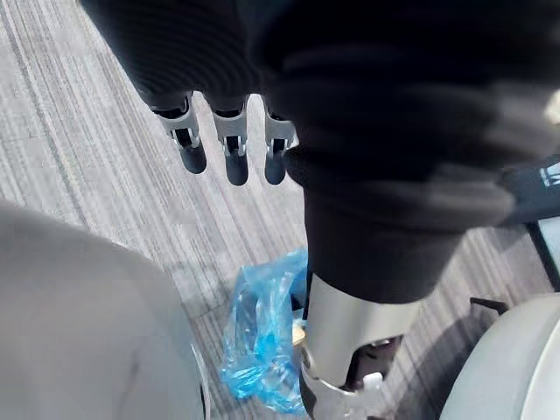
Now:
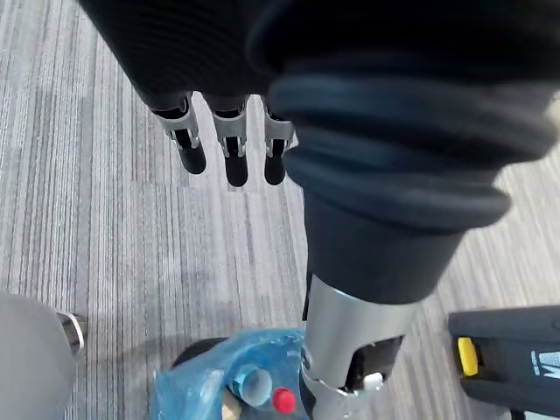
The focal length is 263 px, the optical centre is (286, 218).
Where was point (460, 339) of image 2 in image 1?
hidden
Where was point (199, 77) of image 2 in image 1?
on the gripper
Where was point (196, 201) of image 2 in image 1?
[264, 119]
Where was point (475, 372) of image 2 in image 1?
hidden
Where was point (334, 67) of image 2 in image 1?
on the gripper
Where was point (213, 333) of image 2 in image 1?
hidden
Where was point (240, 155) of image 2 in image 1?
on the gripper
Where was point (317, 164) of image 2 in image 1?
on the gripper
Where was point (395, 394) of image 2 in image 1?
hidden
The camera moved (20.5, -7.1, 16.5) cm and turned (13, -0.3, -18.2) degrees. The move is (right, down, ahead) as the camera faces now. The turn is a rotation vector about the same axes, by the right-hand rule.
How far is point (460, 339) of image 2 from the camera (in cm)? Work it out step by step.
In image 1: hidden, so can't triangulate
Estimated depth ≈ 92.5 cm
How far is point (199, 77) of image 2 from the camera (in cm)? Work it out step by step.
In image 1: it moves with the camera, so can't triangulate
Estimated depth ≈ 7.7 cm
